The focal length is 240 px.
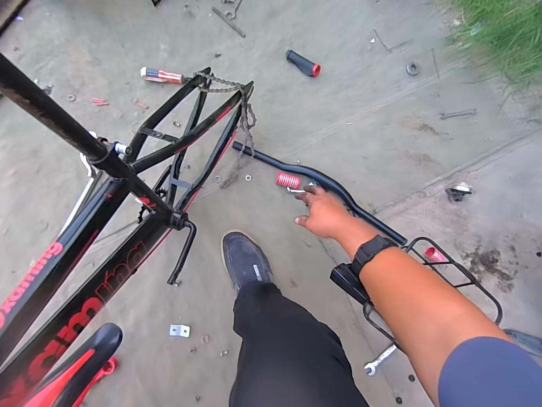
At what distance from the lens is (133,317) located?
61.5 cm

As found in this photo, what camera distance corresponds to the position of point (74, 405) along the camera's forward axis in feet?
1.27

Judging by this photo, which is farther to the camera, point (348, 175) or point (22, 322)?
point (348, 175)

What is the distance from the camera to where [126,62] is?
68.6cm

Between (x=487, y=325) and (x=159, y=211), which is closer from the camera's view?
(x=487, y=325)

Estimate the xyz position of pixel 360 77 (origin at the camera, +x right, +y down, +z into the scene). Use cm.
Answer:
(27.0, -38.2, 73.2)

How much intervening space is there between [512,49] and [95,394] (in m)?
1.48

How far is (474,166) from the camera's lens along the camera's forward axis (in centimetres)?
68.3

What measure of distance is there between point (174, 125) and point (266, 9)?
46.3 centimetres

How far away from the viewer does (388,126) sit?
28.19 inches

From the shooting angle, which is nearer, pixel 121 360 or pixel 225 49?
pixel 121 360

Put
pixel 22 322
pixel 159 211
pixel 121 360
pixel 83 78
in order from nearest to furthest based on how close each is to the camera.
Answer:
pixel 22 322 < pixel 159 211 < pixel 121 360 < pixel 83 78

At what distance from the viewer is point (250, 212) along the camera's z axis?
0.67 meters

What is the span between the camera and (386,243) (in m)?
0.34

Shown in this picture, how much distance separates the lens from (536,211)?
69.8 centimetres

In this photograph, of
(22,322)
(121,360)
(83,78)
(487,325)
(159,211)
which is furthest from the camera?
(83,78)

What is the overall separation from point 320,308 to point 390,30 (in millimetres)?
868

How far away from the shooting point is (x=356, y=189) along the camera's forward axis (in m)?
0.68

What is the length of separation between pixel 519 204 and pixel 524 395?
77.7 cm

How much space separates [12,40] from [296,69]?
786mm

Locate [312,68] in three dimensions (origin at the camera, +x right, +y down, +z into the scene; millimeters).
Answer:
(122, -391, 700)

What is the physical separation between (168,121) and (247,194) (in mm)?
297

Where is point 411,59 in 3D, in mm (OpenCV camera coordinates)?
(435, -446, 747)
